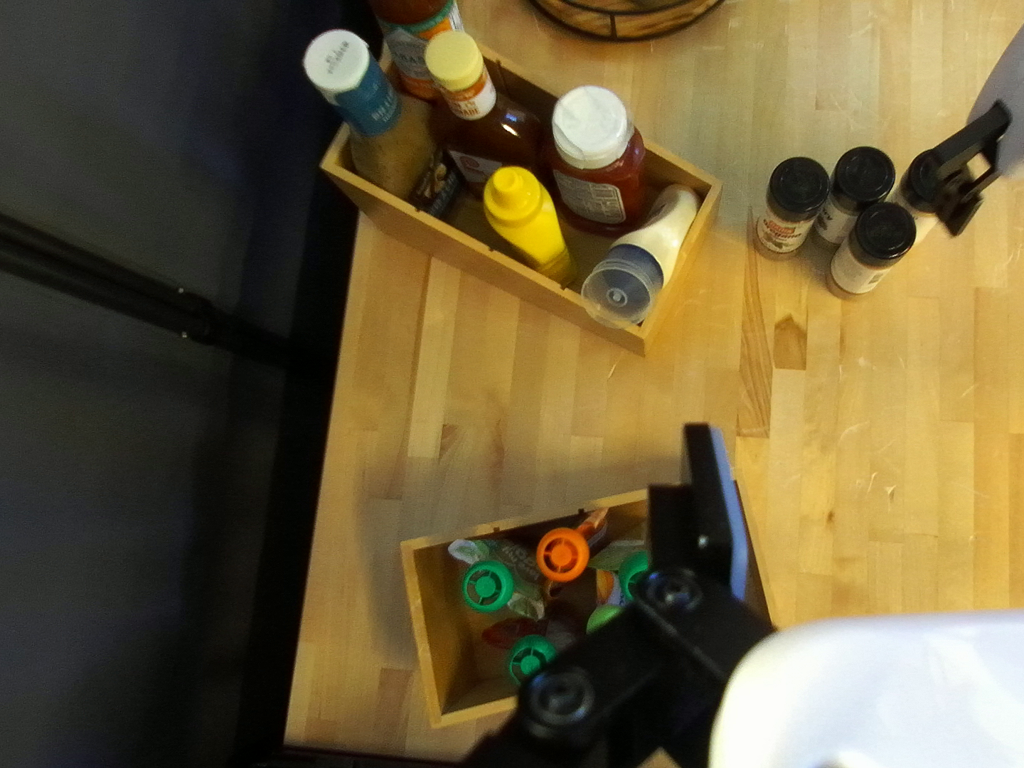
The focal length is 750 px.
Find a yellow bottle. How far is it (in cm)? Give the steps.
Location: (521, 214)
Opposite edges: (511, 243), (554, 209)
Size in pixels = sqrt((554 - 511)^2 + (243 - 209)^2) = 55 px
Physical size: about 3.9 cm
Depth = focal length * physical size / size in pixels = 750 * 3.9 / 55 = 53.2 cm
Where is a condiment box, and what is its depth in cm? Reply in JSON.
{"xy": [460, 241], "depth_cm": 57.1}
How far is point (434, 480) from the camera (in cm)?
64.2
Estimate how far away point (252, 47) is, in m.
0.768
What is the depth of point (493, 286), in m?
0.665
